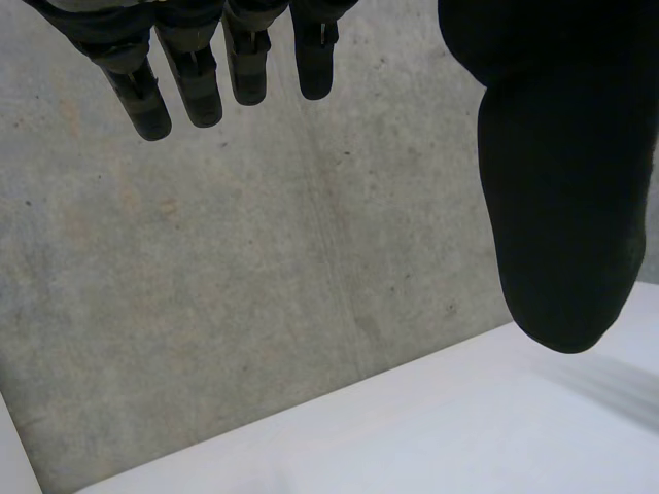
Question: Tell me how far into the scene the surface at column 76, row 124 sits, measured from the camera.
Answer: 0.619 metres

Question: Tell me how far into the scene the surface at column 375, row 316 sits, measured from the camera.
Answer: 0.779 metres

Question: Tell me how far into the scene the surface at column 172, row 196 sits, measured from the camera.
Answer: 0.665 metres

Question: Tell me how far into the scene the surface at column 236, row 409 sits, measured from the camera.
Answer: 0.723 metres

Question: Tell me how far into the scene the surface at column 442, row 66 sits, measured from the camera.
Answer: 0.771 metres

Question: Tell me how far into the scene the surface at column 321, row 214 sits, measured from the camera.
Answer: 0.734 metres

